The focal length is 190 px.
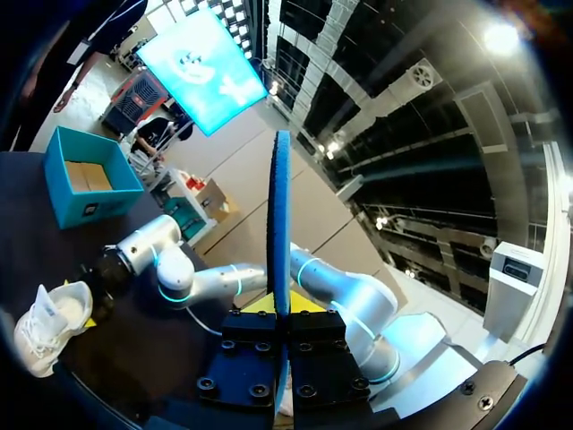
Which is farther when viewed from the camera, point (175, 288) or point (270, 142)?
point (270, 142)

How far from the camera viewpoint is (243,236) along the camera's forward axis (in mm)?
2190

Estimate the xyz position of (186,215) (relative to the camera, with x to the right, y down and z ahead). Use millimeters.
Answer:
(-1004, -40, 1754)

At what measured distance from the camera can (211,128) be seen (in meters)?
1.34

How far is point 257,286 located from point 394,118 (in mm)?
5655

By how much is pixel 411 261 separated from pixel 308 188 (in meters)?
7.75

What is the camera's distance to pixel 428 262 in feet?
19.95

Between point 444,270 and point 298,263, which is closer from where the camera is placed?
point 298,263

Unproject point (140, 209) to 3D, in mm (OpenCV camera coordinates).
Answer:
(-671, -47, 690)

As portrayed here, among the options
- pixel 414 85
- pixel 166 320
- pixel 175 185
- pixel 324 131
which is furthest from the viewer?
pixel 324 131

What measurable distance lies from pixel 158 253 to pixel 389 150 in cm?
651.7

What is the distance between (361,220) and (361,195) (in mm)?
1144

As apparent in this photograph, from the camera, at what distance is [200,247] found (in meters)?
2.19

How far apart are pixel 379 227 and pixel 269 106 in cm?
761.3

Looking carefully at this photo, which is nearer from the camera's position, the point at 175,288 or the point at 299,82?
the point at 175,288

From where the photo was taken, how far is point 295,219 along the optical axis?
2.14 m

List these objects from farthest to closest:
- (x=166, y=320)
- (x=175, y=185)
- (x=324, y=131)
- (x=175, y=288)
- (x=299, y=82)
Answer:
(x=324, y=131) → (x=299, y=82) → (x=175, y=185) → (x=166, y=320) → (x=175, y=288)

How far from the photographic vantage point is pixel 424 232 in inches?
229.01

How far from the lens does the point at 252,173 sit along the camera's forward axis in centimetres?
221.6

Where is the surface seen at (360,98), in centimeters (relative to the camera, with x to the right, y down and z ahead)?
(206.0, -331.5, 411.0)

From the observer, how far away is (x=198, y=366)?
15.78 inches

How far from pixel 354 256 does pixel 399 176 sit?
4507 millimetres

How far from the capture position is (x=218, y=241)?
2.20m
